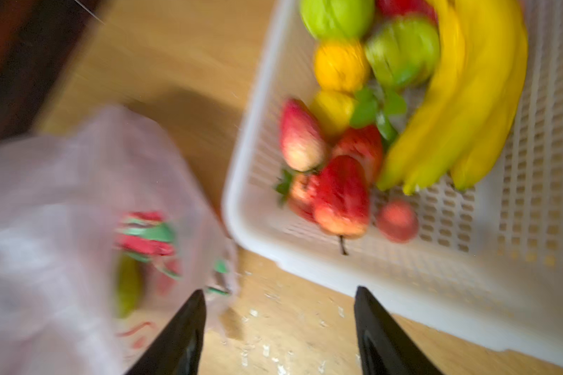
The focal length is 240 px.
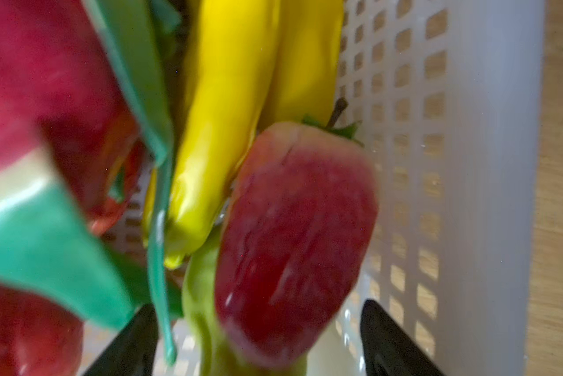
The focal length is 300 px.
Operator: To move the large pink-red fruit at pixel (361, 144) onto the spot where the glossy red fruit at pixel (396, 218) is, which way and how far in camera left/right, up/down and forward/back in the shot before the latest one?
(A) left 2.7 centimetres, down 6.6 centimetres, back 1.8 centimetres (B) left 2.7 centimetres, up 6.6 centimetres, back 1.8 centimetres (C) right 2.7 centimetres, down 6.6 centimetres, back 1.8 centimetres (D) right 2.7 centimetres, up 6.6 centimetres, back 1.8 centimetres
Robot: C
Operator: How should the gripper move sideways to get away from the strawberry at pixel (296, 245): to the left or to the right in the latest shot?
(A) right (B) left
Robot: B
